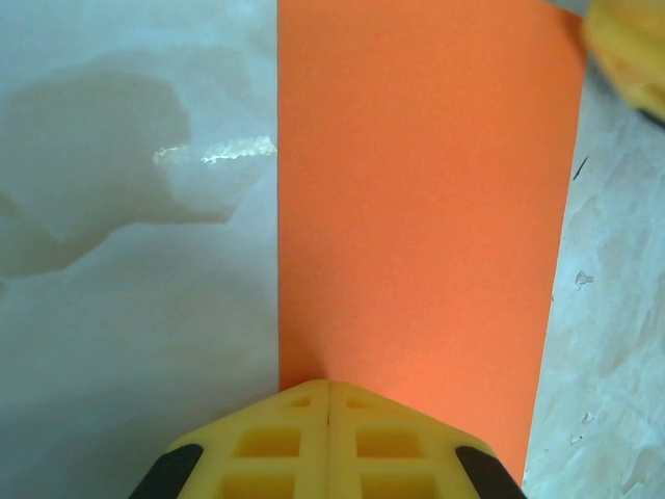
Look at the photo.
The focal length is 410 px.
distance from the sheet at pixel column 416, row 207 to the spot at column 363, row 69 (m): 0.033
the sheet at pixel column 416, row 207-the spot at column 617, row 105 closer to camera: sheet at pixel column 416, row 207
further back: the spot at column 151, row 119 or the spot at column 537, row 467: spot at column 537, row 467
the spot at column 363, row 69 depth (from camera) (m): 0.081
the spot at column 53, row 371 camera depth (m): 0.063
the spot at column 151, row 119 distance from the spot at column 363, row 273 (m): 0.052
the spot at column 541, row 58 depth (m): 0.111
